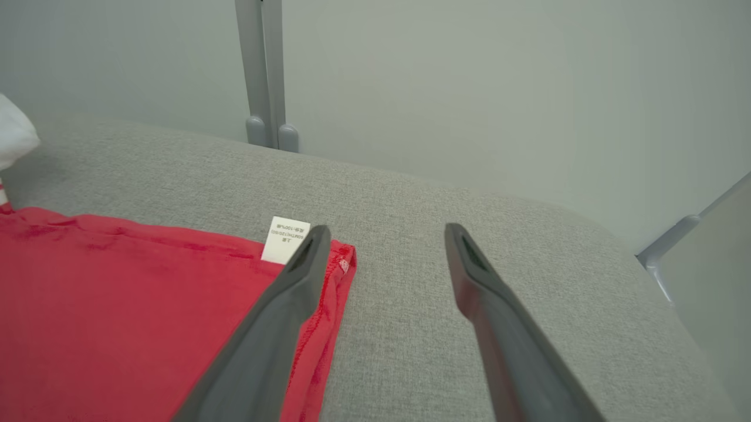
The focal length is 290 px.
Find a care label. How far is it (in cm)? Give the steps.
Pixel: (288, 232)
Endpoints: (279, 263), (292, 219)
Apparent size = sqrt((292 - 279)^2 + (263 - 219)^2) = 46 px
Real size: about 3.1 cm
Depth = focal length * real size / apparent size = 290 * 3.1 / 46 = 19.5 cm
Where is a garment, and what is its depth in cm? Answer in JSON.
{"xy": [129, 295], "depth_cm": 16.5}
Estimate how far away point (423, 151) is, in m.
0.599
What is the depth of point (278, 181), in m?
0.276
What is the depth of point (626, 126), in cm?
51.8
